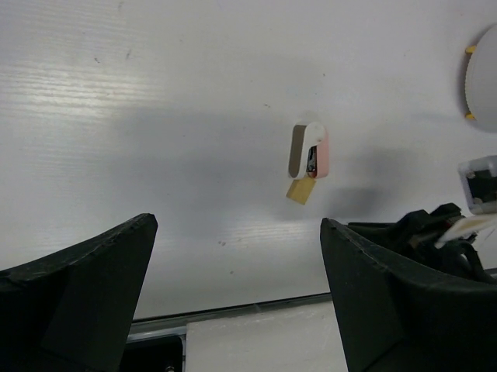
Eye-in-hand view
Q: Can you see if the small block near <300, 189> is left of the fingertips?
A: no
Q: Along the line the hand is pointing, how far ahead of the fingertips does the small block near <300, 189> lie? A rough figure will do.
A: 14 cm forward.
